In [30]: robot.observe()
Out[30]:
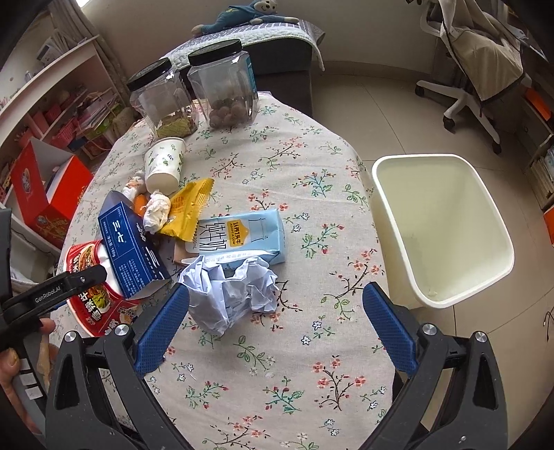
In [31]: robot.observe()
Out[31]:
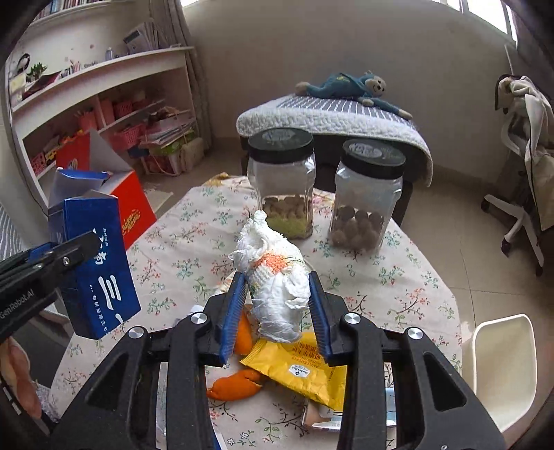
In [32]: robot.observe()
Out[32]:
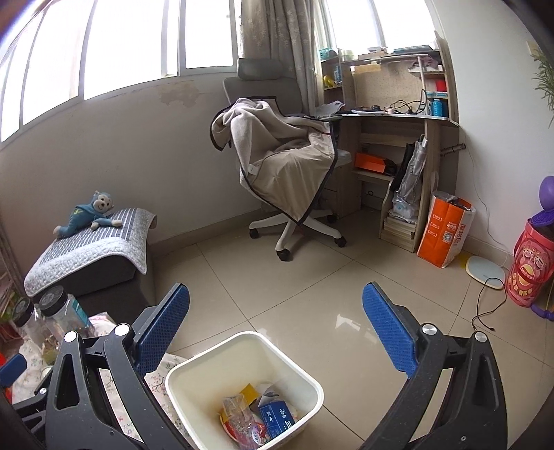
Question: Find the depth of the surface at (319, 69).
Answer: 1303 millimeters

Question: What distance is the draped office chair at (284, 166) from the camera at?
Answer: 811 millimeters

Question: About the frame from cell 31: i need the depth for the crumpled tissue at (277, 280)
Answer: 102 millimeters

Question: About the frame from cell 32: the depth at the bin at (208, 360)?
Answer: 339 millimeters

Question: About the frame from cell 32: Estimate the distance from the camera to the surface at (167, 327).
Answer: 79 millimeters

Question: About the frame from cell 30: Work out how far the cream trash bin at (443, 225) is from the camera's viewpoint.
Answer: 357 millimeters

